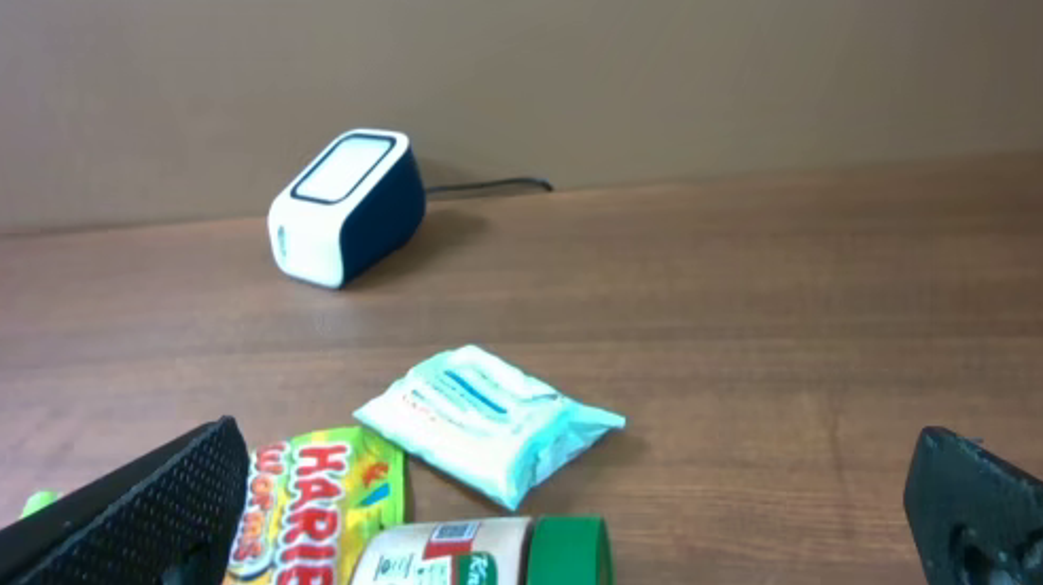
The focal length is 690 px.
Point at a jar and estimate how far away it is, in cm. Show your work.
Pixel: (501, 554)
Endpoints: (363, 553), (609, 553)
Size in the image = 609 − 363 = 246 px
True size ≈ 8.2 cm
Depth = focal length × true size / size in the image = 690 × 8.2 / 246 = 23.0 cm
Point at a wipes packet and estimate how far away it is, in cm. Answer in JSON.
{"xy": [495, 429], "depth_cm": 33.3}
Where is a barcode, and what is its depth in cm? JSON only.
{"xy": [452, 533], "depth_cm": 23.3}
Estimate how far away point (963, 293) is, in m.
0.41
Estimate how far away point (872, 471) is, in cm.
31.0
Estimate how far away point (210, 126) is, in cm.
66.3
